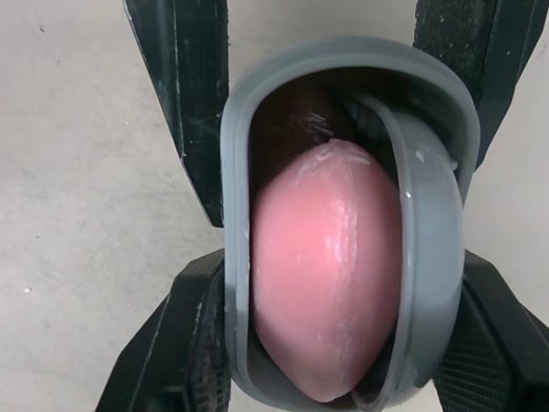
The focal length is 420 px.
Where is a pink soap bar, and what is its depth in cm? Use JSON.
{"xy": [326, 217], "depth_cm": 6.0}
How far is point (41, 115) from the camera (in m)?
0.14
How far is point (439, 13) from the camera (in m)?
0.08
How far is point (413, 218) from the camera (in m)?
0.06
